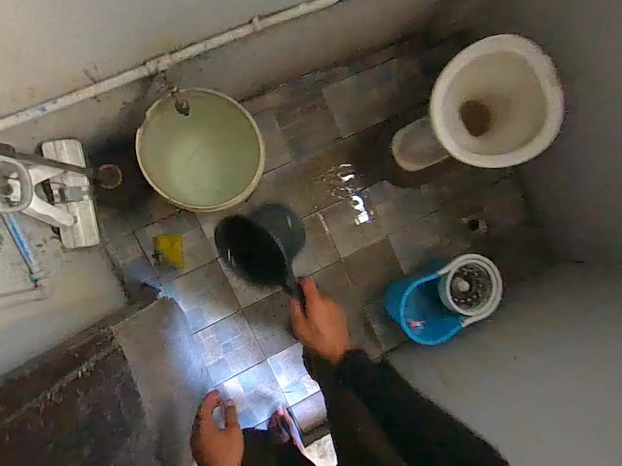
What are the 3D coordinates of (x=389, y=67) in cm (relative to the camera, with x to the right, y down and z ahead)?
(30.4, -63.6, 120.2)

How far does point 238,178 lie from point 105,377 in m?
0.673

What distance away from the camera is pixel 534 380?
823 millimetres

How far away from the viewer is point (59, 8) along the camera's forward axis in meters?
0.604

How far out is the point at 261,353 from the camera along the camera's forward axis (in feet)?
3.741

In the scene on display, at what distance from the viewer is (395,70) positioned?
1.205 metres

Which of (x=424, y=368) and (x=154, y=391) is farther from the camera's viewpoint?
(x=424, y=368)

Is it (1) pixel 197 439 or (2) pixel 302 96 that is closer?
(1) pixel 197 439

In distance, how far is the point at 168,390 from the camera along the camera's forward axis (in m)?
0.723

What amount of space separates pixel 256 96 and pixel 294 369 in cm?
99.7

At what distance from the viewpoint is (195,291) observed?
1.079 metres

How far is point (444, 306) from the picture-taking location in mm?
1067

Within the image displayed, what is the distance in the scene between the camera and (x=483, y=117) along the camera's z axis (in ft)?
3.236

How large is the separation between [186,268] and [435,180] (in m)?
0.997

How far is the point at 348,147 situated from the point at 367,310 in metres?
0.644

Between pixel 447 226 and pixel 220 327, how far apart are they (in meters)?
0.944

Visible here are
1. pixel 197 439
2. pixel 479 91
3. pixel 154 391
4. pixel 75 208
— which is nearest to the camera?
pixel 197 439

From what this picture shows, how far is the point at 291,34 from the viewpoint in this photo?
103.9cm

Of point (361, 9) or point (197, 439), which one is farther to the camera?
point (361, 9)

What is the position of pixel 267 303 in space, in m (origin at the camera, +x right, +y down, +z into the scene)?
(-0.160, 0.258, 1.145)

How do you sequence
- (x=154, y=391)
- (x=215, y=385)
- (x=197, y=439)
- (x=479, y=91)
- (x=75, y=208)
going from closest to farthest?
(x=197, y=439), (x=154, y=391), (x=75, y=208), (x=479, y=91), (x=215, y=385)

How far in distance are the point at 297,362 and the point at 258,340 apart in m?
0.174

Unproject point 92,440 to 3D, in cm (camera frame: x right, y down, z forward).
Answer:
(-31.7, 30.1, 45.1)
